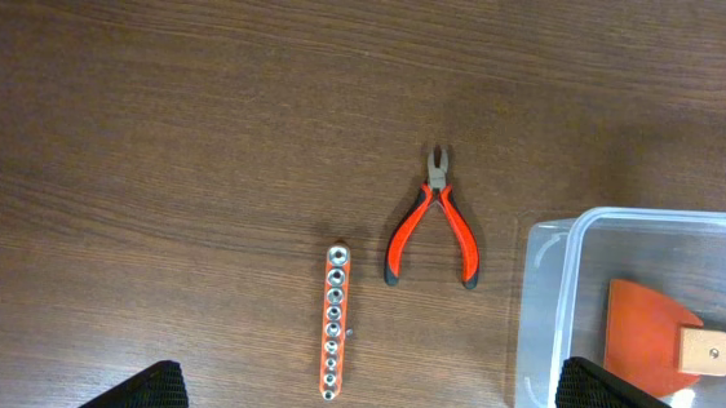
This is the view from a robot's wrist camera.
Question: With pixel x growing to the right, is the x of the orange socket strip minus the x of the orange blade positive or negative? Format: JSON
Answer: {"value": "negative"}

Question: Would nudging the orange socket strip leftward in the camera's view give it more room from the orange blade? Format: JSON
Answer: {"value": "yes"}

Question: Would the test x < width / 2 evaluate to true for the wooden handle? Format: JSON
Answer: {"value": "no"}

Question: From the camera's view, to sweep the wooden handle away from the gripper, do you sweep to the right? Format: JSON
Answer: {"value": "yes"}

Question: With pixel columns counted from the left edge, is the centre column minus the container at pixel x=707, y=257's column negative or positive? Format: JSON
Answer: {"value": "negative"}

